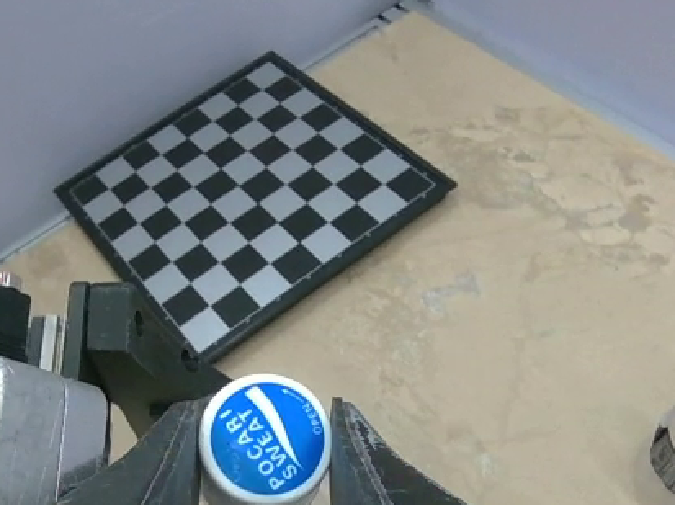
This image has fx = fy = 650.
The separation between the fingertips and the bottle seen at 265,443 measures 0.015 m.
